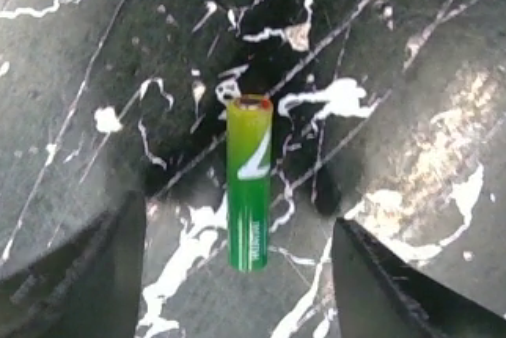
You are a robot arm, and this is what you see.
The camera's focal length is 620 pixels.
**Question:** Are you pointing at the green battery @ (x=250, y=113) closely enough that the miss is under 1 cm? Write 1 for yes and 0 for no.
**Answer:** 0

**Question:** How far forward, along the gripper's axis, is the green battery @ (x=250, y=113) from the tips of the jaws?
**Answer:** About 1.4 cm.

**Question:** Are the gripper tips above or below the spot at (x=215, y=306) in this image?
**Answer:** Above.

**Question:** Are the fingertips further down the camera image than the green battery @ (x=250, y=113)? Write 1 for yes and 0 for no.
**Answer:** 1.

